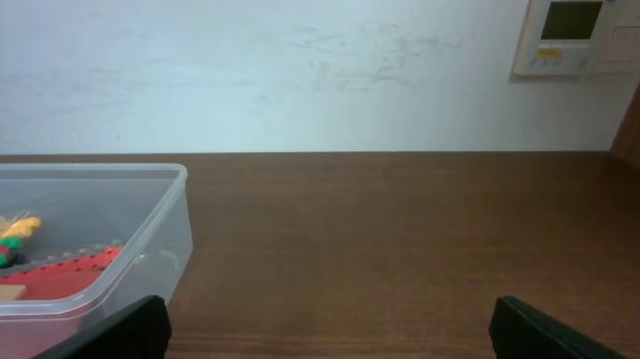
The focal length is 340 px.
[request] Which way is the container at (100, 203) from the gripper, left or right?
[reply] left
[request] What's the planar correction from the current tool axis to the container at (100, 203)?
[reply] left: 24.5 cm, then down: 9.5 cm
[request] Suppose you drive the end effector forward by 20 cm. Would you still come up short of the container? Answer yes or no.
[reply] yes
